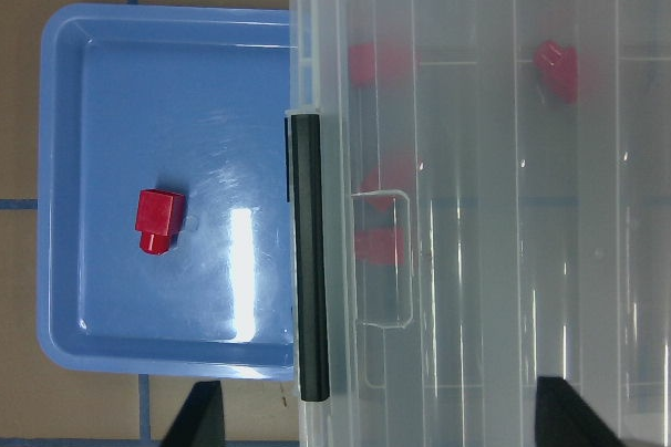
* **end effector tip to the shallow blue tray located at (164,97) distance:** 40.0 centimeters
